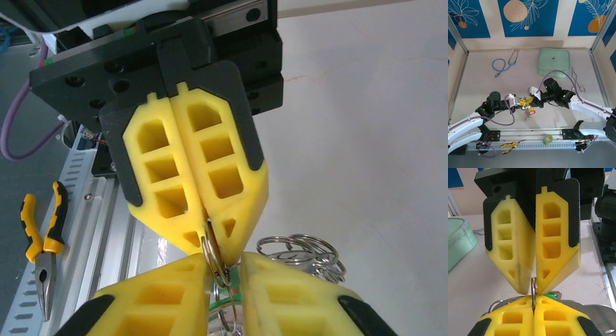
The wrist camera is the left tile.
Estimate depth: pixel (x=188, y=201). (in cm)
~9.3cm
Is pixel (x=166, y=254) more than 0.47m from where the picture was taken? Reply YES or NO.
NO
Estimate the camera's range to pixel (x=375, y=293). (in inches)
~9.7in
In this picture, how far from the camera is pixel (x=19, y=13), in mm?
~83mm
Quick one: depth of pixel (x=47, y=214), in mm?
~337mm
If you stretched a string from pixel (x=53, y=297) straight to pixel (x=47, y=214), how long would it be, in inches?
~4.2in
